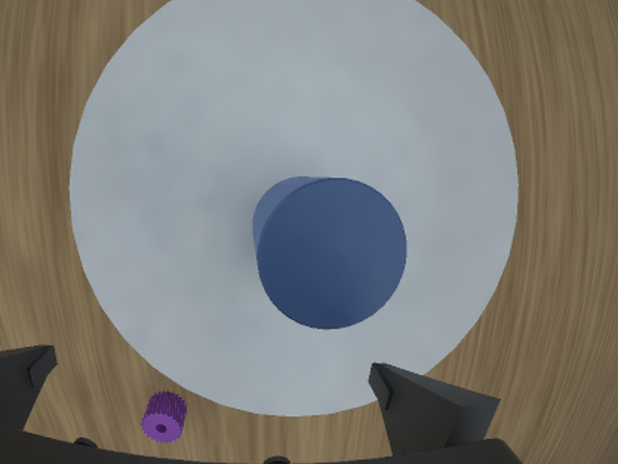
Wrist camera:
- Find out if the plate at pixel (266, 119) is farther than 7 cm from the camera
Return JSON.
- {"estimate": true}
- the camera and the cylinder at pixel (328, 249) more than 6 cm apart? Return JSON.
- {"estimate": true}
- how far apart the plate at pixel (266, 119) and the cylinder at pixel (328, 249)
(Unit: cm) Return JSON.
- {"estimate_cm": 8.5}
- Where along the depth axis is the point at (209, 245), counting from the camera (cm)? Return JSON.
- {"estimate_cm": 16.7}
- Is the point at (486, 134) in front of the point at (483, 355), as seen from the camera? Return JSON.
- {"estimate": true}
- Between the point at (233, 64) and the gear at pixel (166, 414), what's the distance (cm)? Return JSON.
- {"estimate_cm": 18.1}
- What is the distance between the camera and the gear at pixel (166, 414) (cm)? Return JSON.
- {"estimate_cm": 15.9}
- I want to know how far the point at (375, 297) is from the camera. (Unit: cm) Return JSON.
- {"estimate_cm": 11.2}
